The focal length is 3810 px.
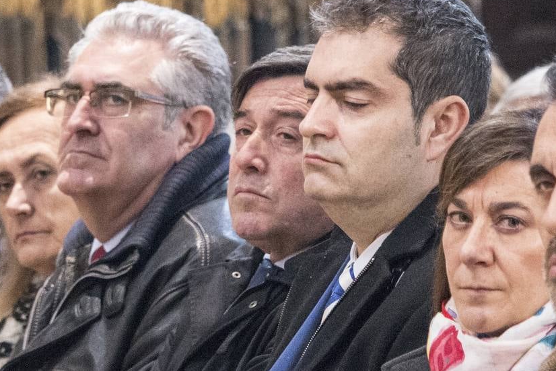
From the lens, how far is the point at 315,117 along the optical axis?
5565 millimetres

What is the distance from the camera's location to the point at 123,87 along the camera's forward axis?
23.5 ft

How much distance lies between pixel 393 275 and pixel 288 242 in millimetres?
764

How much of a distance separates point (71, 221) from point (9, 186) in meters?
0.18

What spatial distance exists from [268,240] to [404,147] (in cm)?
74

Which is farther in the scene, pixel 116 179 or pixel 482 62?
pixel 116 179

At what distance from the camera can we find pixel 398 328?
212 inches

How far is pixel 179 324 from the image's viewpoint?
6.50 m

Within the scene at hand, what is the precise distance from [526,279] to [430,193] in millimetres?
649

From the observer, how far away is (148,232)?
6881 millimetres

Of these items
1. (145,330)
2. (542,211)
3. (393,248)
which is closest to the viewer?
(542,211)

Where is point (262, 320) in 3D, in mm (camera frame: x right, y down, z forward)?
(-26, 221, 6228)

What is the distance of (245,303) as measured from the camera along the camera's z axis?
6.25 metres

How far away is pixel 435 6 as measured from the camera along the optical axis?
563 centimetres

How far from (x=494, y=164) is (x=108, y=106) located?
7.32 feet

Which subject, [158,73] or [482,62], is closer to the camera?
[482,62]

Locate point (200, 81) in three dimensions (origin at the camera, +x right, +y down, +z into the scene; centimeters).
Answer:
(-15, -20, 735)

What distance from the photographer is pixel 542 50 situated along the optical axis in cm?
1489

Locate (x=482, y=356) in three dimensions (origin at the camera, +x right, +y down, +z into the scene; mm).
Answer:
(263, 219, 4885)

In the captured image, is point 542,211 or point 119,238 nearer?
point 542,211

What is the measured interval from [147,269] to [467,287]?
1.90 m

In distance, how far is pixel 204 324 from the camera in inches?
250

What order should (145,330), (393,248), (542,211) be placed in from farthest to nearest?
(145,330), (393,248), (542,211)
